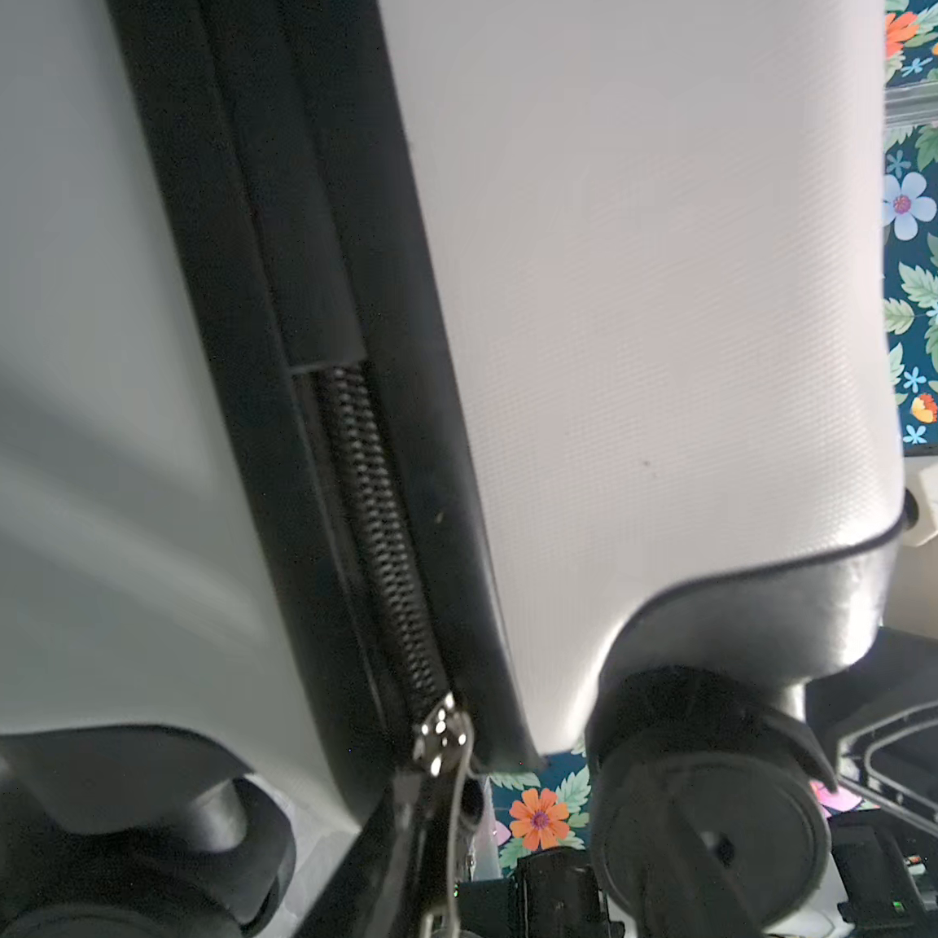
- Do you know how far the fingertips are from the black zipper track near (377,518)?
- 5.3 centimetres
- What is the two-direction offset between the gripper axis and the black wheel near (121,922)?
- 9.4 centimetres to the left, 5.0 centimetres down
- How far ahead, along the approach direction, is the black wheel near (121,922) from the gripper fingers?
- 0.9 centimetres
